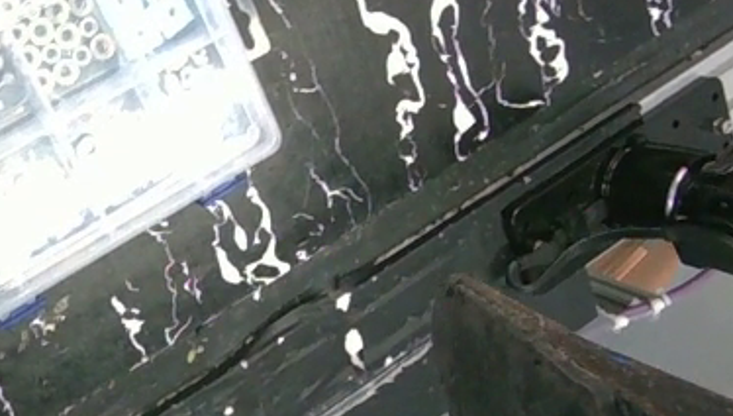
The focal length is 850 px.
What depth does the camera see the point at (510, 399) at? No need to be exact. 12 centimeters.
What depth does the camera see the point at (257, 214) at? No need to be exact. 49 centimeters.
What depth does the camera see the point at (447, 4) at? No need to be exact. 53 centimeters.
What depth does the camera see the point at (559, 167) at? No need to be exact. 60 centimeters.
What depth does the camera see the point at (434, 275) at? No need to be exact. 57 centimeters.
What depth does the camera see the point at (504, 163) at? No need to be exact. 58 centimeters.
